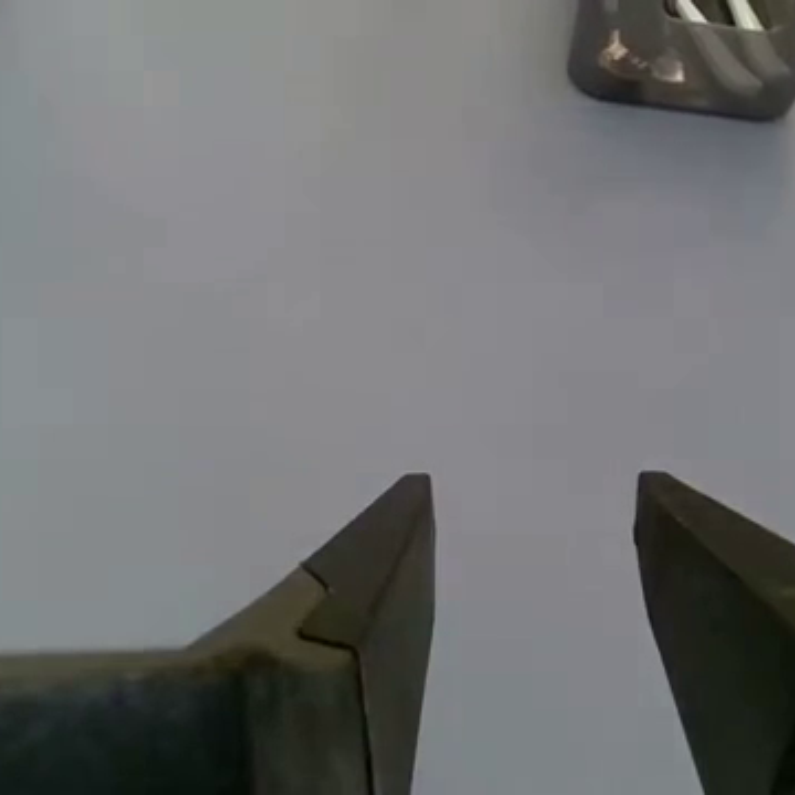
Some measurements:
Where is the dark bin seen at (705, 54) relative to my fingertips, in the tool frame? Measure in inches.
4.4 inches to the right, 3.6 inches up and 11.6 inches forward
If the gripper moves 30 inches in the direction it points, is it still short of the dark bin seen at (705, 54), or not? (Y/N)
N
